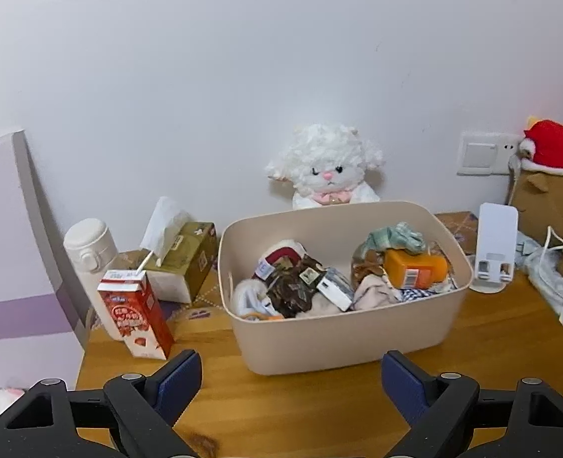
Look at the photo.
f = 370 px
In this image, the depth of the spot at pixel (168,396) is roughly 0.100 m.
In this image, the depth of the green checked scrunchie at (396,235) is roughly 0.471 m.
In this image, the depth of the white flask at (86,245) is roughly 0.412 m.
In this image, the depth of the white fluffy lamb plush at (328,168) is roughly 0.551 m.
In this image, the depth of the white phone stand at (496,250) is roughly 0.521 m.
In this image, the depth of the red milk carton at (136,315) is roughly 0.430 m.
